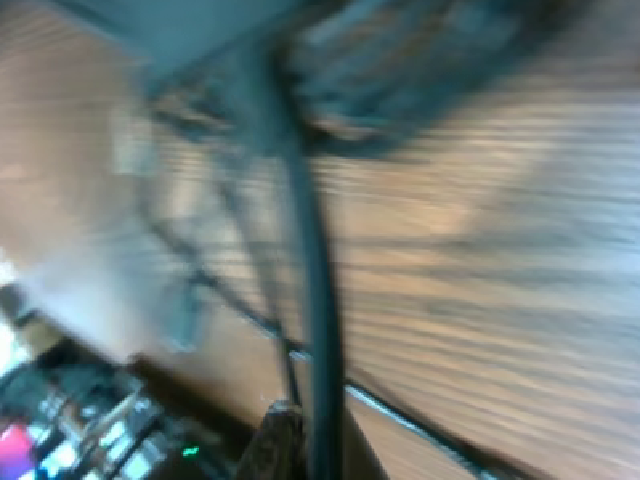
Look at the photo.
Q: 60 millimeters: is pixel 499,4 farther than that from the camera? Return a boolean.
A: True
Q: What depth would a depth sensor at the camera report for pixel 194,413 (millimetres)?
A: Approximately 399 millimeters.
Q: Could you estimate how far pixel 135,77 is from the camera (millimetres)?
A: Approximately 201 millimeters.
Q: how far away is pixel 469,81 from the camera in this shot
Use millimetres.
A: Approximately 105 millimeters.
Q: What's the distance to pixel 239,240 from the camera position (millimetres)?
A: Approximately 222 millimeters.
